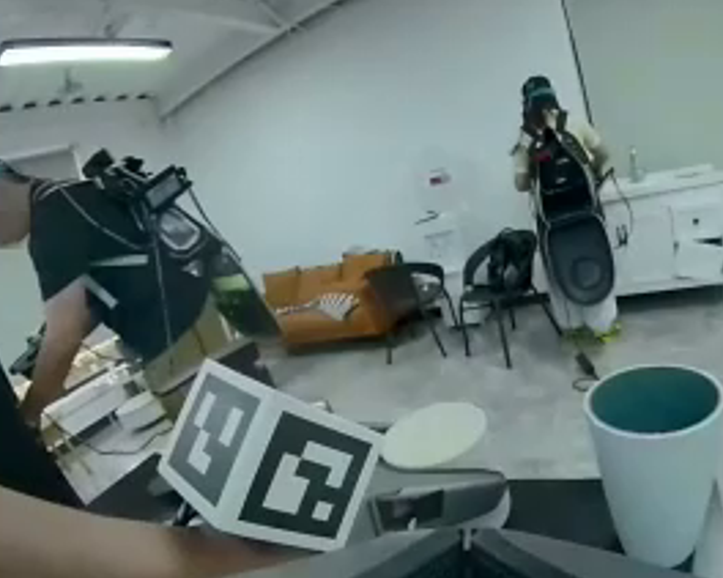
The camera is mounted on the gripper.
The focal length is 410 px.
Q1. What distance is the point at (398, 393) from the camera at?
A. 2.3 meters
B. 1.6 meters
A1. A.

Q2. Looking at this photo, what's the depth of the point at (297, 47)?
A. 3.2 meters
B. 6.2 meters
A2. A.

Q3. The point at (450, 124) — depth?
A. 1.8 meters
B. 2.8 meters
C. 1.2 meters
A3. B.

Q4. So how far away from us is the point at (636, 182) in this picture?
A. 2.1 meters
B. 1.4 meters
C. 3.2 meters
D. 4.8 meters
A4. A.

Q5. What's the distance from my viewpoint to the point at (677, 316)?
A. 1.9 meters
B. 0.6 meters
C. 1.1 meters
D. 0.3 meters
A5. A.

